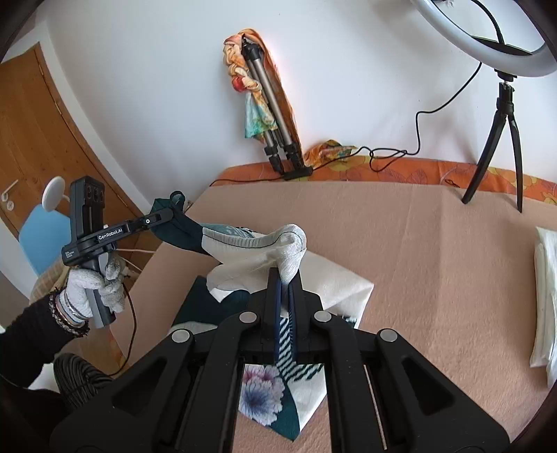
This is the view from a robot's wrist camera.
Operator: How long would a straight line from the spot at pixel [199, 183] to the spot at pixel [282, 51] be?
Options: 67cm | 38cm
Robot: 67cm
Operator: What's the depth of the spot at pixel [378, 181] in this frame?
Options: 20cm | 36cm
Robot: 36cm
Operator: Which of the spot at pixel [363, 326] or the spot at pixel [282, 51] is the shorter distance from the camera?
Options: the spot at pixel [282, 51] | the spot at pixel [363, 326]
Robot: the spot at pixel [363, 326]
